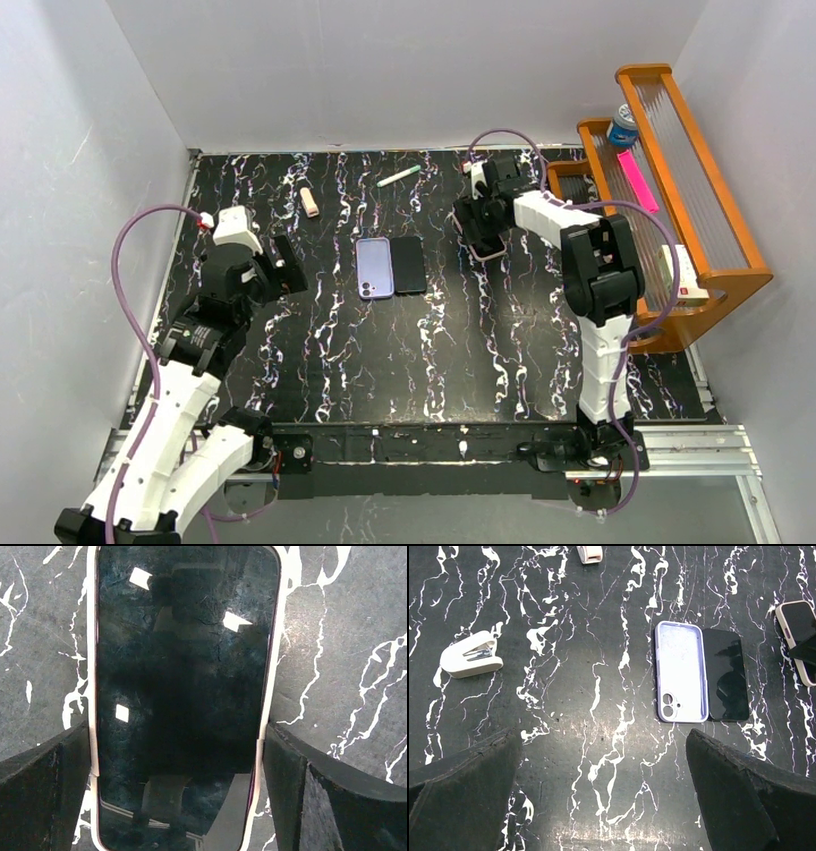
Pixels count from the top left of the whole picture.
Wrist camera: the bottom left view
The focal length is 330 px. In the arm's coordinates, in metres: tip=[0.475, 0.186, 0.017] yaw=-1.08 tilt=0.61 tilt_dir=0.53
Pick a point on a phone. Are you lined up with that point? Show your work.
Phone: at (184, 687)
Where the gripper would land if it went straight down: (177, 728)
Offset right in the image ≈ 0.003 m
Offset up in the image ≈ 0.023 m
Image right, in the arm's axes = (cos(yaw), sin(yaw)) = (cos(-1.08), sin(-1.08)) = (0.471, -0.882)
Image up, in the arm's axes = (-sin(yaw), cos(yaw)) = (0.882, 0.471)
Move = offset right * image right + offset up * image up = 0.003 * (0.471, -0.882) + 0.023 * (0.882, 0.471) = (0.022, 0.008) m
New position = tip + move = (0.475, 0.186) + (0.022, 0.008) = (0.497, 0.194) m
Distance to move = sqrt(0.022^2 + 0.008^2) = 0.023 m
Lined up (within 0.02 m)? 0.023 >= 0.02, so no
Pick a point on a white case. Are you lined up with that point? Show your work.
White case: at (93, 656)
Where the gripper would land if it went straight down: (177, 728)
Offset right in the image ≈ -0.032 m
Offset up in the image ≈ 0.035 m
Image right, in the arm's axes = (cos(yaw), sin(yaw)) = (cos(-1.08), sin(-1.08)) = (0.471, -0.882)
Image up, in the arm's axes = (-sin(yaw), cos(yaw)) = (0.882, 0.471)
Move = offset right * image right + offset up * image up = -0.032 * (0.471, -0.882) + 0.035 * (0.882, 0.471) = (0.016, 0.045) m
New position = tip + move = (0.475, 0.186) + (0.016, 0.045) = (0.491, 0.231) m
Distance to move = sqrt(0.016^2 + 0.045^2) = 0.048 m
Lined up (within 0.02 m)? 0.048 >= 0.02, so no
